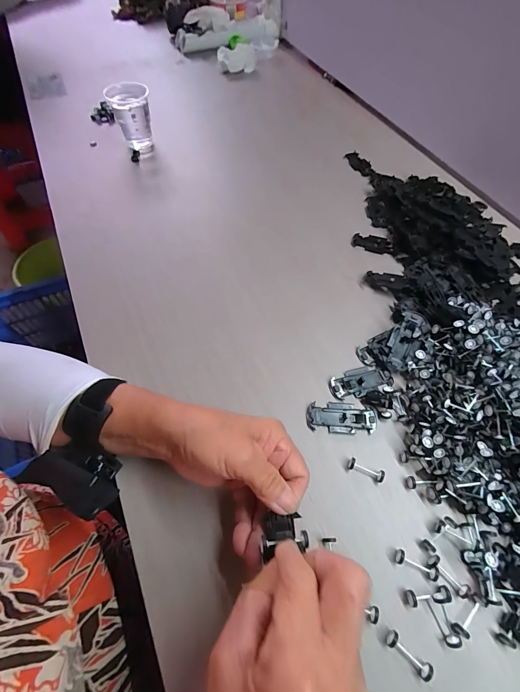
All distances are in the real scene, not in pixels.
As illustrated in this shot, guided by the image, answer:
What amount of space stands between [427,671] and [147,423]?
262 mm

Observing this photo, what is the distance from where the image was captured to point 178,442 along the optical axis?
0.756ft

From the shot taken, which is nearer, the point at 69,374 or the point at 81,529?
the point at 69,374

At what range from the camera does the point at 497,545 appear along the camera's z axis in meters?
0.26

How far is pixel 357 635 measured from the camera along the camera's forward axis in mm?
150

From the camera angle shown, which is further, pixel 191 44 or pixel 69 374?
pixel 191 44

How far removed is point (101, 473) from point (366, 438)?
0.23m

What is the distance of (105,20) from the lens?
2.533 ft

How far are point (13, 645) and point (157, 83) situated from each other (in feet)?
2.88

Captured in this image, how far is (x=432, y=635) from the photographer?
0.776 feet

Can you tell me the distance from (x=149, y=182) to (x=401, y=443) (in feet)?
1.66

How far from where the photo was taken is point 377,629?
0.24 metres

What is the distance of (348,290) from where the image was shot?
1.306ft

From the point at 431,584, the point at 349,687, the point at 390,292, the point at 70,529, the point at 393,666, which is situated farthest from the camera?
the point at 390,292

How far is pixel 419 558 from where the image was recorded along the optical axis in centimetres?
26.0

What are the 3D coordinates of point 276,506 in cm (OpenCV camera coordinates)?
(1.2, 11.4, 22.8)

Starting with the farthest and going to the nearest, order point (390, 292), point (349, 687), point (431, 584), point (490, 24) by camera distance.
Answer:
point (490, 24) → point (390, 292) → point (431, 584) → point (349, 687)

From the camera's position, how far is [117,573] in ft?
0.99

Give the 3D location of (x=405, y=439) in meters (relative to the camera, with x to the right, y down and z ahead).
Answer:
(0.139, 0.090, 0.308)

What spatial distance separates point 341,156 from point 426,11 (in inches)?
9.59

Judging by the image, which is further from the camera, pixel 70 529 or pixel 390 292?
pixel 390 292

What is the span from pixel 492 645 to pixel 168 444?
280mm

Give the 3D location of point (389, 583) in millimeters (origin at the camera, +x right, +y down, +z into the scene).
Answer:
(101, 187, 252)
